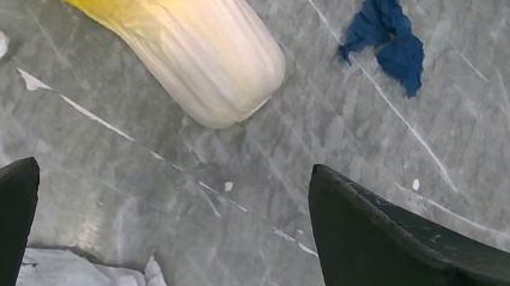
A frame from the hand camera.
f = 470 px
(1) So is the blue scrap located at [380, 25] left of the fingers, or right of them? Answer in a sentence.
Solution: Compared with the jaws, the blue scrap located at [380, 25] is off to the right.
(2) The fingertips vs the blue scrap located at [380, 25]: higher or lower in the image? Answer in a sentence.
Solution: The fingertips are lower in the image.
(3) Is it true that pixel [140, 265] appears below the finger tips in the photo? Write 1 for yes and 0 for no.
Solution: 1.
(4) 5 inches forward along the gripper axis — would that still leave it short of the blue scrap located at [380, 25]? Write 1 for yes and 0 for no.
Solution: 1
